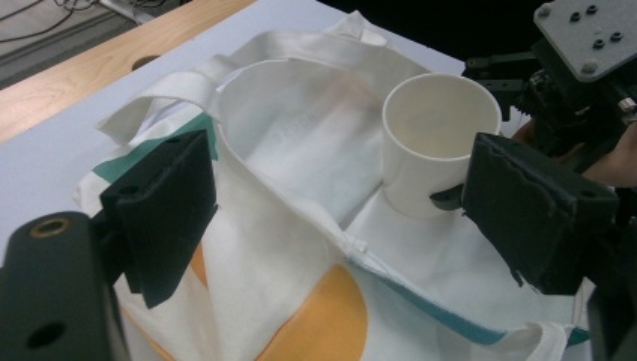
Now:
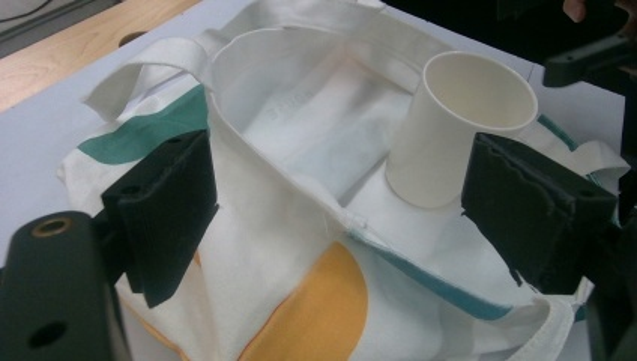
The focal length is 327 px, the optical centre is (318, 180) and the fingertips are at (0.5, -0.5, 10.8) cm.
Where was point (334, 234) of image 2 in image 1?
[335, 258]
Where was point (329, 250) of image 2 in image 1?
[330, 273]
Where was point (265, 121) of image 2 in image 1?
[269, 145]
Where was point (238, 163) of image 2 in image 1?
[243, 187]
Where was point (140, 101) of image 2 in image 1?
[151, 125]
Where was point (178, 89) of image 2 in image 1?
[187, 113]
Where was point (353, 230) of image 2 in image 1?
[353, 256]
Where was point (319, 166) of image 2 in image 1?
[321, 190]
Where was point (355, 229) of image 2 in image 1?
[354, 255]
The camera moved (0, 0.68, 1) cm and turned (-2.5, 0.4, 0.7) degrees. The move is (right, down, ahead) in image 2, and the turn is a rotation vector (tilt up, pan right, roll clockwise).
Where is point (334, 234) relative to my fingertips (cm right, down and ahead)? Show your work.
Same point in image 1: (335, 258)
Lens distortion: small
Without the rotation = (335, 258) rotated by (2.5, -0.4, -0.7) degrees = (333, 243)
Disparity in y = 243 − 234 = 9 px, too small to triangulate
Estimated depth ≈ 20.1 cm
Right of the camera = (x − centre x) × depth / focal length = (334 − 318) × 20.1 / 327 = 1.0 cm
Down from the camera = (y − centre y) × depth / focal length = (234 − 180) × 20.1 / 327 = 3.3 cm
From the fingertips = (right, down, depth) − fingertips = (1.0, 3.3, 20.1) − (0.5, -0.5, 10.8) = (0.5, 3.8, 9.3) cm
Between the fingers? no
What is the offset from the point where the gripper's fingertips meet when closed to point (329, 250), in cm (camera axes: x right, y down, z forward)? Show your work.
Same point in image 1: (330, 273)
Lens distortion: small
Without the rotation = (330, 273) rotated by (2.5, -0.4, -0.7) degrees = (329, 258)
Disparity in y = 258 − 250 = 8 px, too small to triangulate
Estimated depth ≈ 19.4 cm
Right of the camera = (x − centre x) × depth / focal length = (329 − 318) × 19.4 / 327 = 0.7 cm
Down from the camera = (y − centre y) × depth / focal length = (250 − 180) × 19.4 / 327 = 4.2 cm
From the fingertips = (right, down, depth) − fingertips = (0.7, 4.2, 19.4) − (0.5, -0.5, 10.8) = (0.2, 4.7, 8.6) cm
Between the fingers? no
